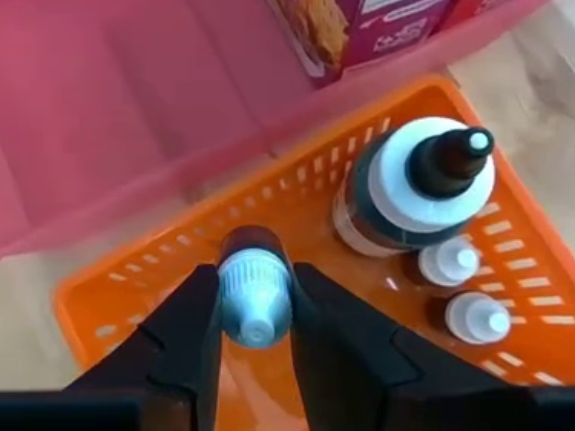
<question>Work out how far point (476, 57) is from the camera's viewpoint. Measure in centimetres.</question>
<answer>23.2 centimetres, roughly.</answer>
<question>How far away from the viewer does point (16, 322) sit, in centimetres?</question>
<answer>The depth is 21.4 centimetres.</answer>
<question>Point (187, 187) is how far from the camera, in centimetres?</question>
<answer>Its depth is about 22.2 centimetres.</answer>
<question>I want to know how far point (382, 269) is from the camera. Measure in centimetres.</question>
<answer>Approximately 21.7 centimetres.</answer>
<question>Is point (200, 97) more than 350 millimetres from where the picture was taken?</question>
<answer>nope</answer>
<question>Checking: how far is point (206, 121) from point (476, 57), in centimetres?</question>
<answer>I'd say 12.3 centimetres.</answer>
